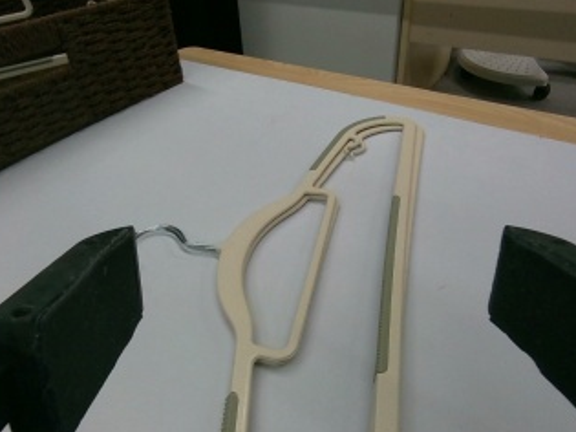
pixel column 198, row 270–pixel column 198, row 99 distance (millimetres): 291
pixel column 101, row 41-pixel column 198, row 270 closer to camera: pixel column 198, row 270
Euclidean distance pixel column 353, row 343 to pixel column 101, row 41 (millimetres): 421
depth gap pixel column 160, row 293 vs pixel column 353, row 343 (millimetres): 39
depth at pixel column 116, row 172 (millimetres): 386
pixel column 198, row 99 depth (millimetres): 499
pixel column 551, row 136 depth estimate (millimetres): 406
